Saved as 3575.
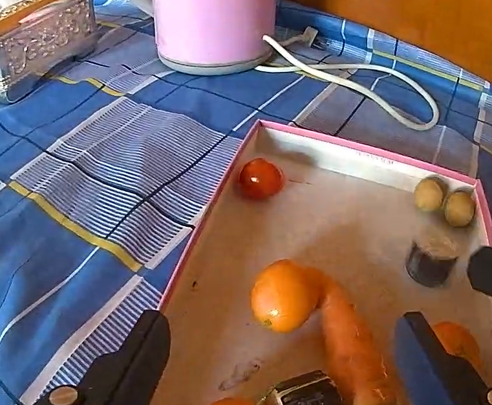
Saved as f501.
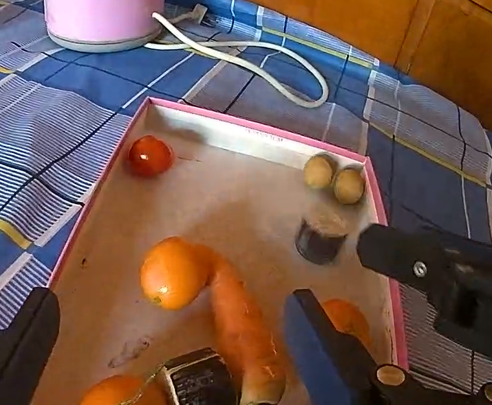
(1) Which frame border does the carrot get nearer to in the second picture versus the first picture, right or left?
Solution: left
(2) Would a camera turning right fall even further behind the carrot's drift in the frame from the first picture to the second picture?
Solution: yes
